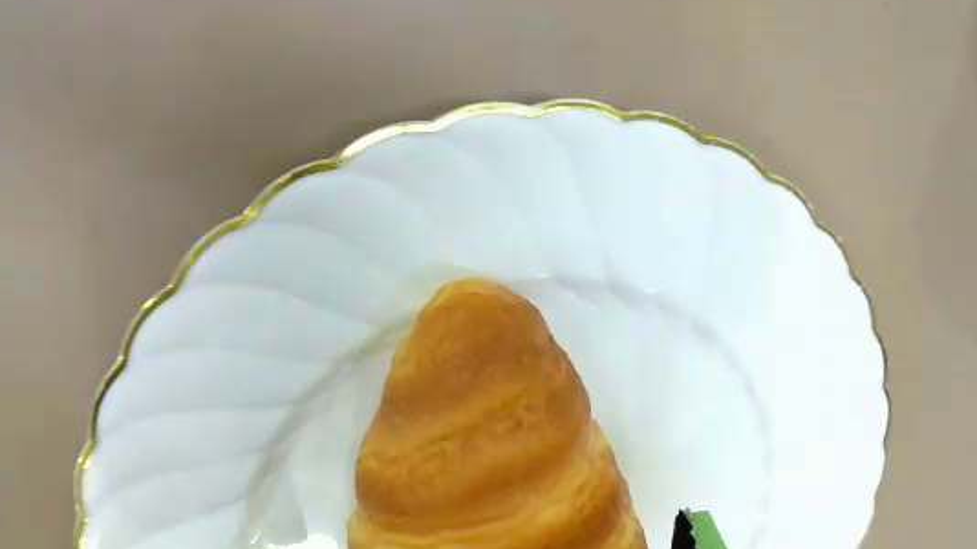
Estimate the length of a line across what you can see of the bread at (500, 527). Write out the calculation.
Real size ~ 6.2 cm
Edges: (348, 535), (636, 521)
Size in pixels = sqrt((636 - 348)**2 + (535 - 521)**2) = 288 px
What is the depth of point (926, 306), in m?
0.169
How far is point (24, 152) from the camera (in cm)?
12.1
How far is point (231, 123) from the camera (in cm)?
12.6
